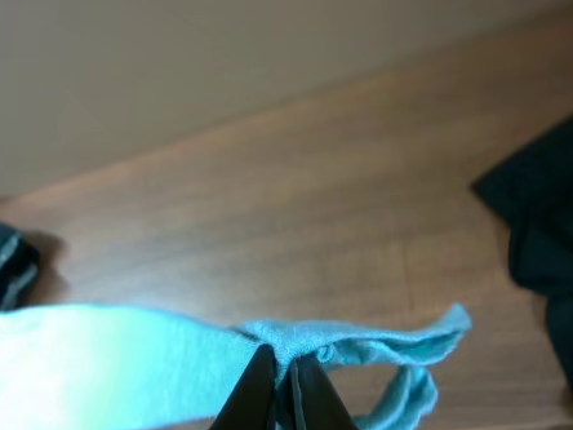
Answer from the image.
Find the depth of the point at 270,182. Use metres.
about 0.644 m

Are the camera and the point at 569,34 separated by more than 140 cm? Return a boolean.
false

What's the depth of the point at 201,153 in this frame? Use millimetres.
about 720 mm

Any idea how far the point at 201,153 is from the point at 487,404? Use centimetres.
about 54.6 cm

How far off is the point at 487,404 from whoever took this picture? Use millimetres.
about 430 mm

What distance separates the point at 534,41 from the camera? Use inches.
about 23.4 in

